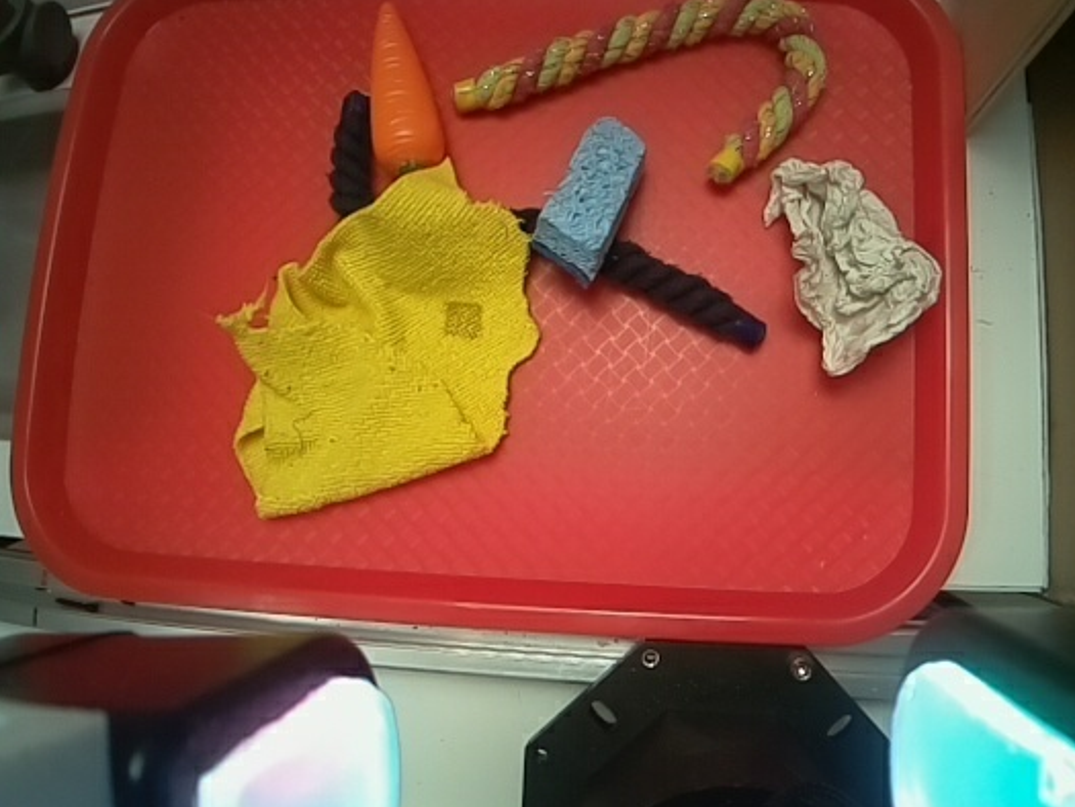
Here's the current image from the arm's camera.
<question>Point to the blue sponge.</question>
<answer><590, 197></answer>
